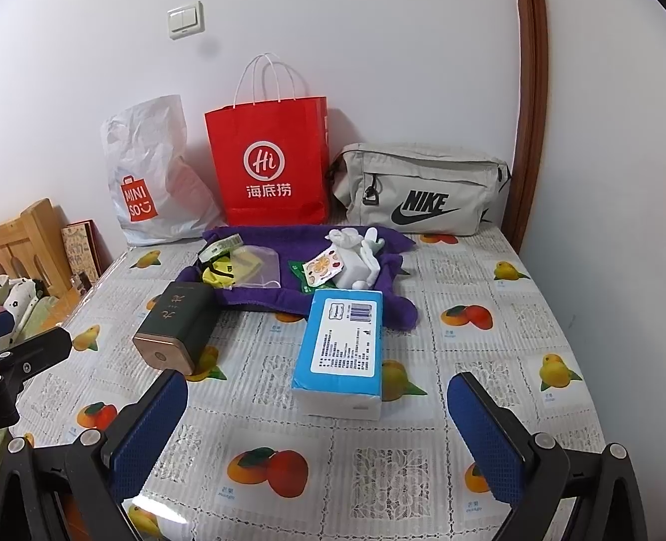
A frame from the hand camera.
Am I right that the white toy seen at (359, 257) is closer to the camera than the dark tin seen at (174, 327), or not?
No.
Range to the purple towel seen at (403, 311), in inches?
16.4 in.
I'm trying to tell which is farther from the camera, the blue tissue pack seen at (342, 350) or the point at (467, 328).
The point at (467, 328).
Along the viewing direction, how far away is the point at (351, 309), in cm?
37.0 cm.
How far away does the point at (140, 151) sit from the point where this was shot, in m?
0.493 m.
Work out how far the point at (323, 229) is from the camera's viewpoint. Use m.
0.591 m.
